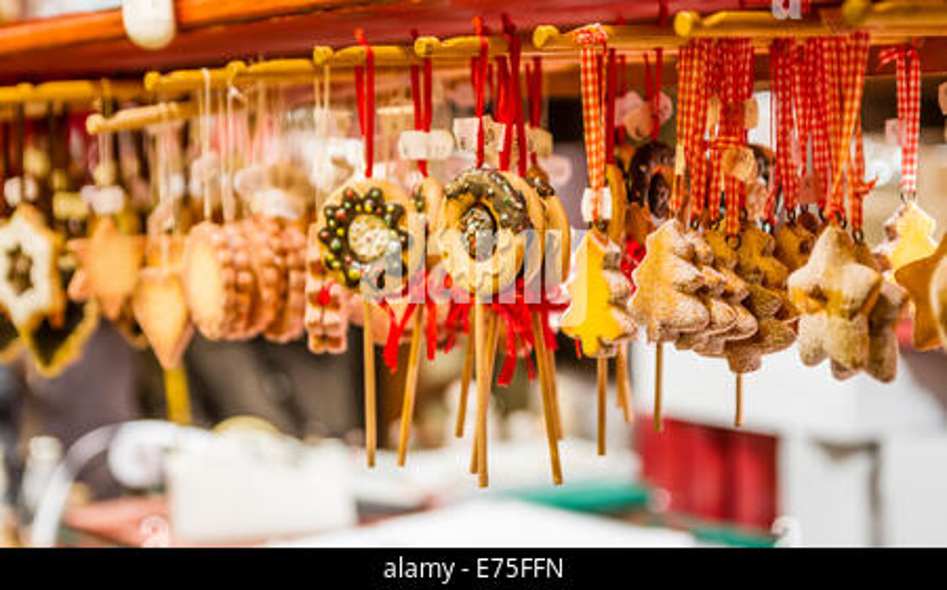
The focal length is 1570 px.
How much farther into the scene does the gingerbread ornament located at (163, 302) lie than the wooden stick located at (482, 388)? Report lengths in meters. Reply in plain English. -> Relative to the wooden stick located at (482, 388), the gingerbread ornament located at (163, 302) is further back by 0.230 metres.
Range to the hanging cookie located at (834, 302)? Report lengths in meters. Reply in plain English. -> The depth of the hanging cookie located at (834, 302) is 0.699 metres.
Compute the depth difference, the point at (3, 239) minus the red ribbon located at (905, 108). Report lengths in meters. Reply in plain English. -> Relative to the red ribbon located at (905, 108), the point at (3, 239) is further back by 0.265 metres.
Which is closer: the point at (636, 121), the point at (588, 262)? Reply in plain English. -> Measured from the camera, the closer of the point at (636, 121) and the point at (588, 262) is the point at (588, 262).
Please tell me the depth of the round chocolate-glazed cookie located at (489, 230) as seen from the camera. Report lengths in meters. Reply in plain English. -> The round chocolate-glazed cookie located at (489, 230) has a depth from the camera of 0.755 metres.
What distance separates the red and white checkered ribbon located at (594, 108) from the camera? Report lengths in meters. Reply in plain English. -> The z-distance from the camera to the red and white checkered ribbon located at (594, 108) is 0.747 metres.
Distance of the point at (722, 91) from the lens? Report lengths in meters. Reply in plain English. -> The range from the camera to the point at (722, 91) is 0.769 metres.
